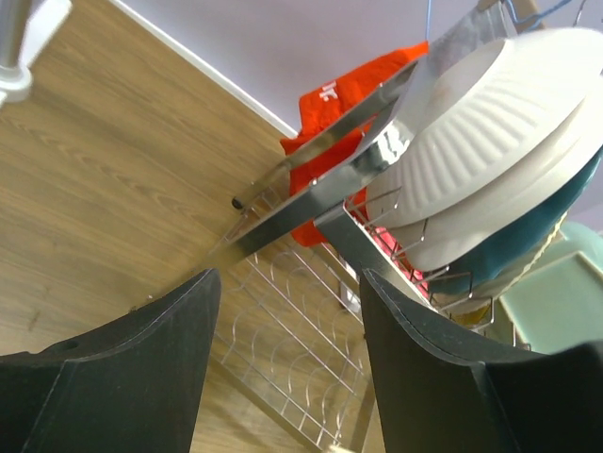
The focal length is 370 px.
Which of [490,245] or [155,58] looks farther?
[155,58]

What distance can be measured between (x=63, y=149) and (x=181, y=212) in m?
0.179

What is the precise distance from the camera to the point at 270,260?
0.665 metres

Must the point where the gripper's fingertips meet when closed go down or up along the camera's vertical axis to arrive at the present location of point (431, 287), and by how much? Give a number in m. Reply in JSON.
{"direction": "down", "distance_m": 0.028}

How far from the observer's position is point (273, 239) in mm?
288

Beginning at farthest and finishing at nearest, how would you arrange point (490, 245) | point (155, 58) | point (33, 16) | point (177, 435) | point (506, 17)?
1. point (155, 58)
2. point (33, 16)
3. point (506, 17)
4. point (490, 245)
5. point (177, 435)

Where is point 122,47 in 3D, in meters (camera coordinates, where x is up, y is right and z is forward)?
(0.314, -0.310, 0.626)

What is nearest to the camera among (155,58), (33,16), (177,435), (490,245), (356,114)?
(177,435)

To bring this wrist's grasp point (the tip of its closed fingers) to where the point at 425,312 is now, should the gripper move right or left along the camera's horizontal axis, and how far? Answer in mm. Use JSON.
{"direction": "right", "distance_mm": 38}

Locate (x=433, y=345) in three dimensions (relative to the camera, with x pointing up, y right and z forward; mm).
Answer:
(-23, 26, 73)

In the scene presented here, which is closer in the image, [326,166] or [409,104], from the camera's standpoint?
[409,104]

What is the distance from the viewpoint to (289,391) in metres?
0.588

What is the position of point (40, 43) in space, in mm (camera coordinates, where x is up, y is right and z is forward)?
(262, -371, 513)

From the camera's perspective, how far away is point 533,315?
311 mm

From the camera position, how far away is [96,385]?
6.3 cm

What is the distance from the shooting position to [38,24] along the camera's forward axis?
521 millimetres

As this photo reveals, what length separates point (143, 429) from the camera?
81mm

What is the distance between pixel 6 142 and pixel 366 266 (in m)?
0.481

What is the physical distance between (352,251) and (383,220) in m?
0.041

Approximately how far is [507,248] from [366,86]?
0.398 m

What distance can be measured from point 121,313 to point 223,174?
0.301 metres

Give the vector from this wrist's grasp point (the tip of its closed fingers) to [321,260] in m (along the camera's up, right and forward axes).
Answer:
(-0.038, 0.041, 0.581)

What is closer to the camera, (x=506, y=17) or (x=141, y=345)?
(x=141, y=345)

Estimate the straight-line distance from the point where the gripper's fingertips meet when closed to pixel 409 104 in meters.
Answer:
0.159

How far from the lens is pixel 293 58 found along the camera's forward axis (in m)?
0.722

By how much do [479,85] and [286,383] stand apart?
512 millimetres

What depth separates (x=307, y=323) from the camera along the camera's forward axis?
66.7cm
